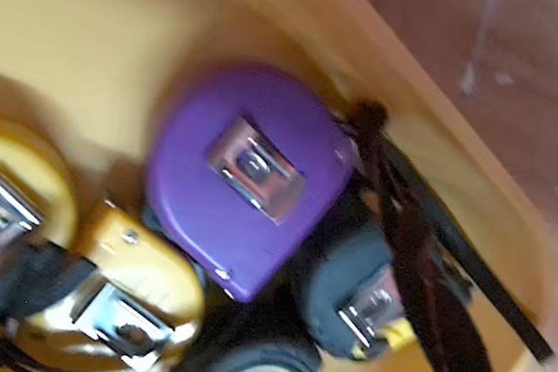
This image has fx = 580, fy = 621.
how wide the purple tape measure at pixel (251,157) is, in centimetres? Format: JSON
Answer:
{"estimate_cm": 6.2}
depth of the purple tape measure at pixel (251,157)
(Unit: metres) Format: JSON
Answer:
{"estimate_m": 0.198}
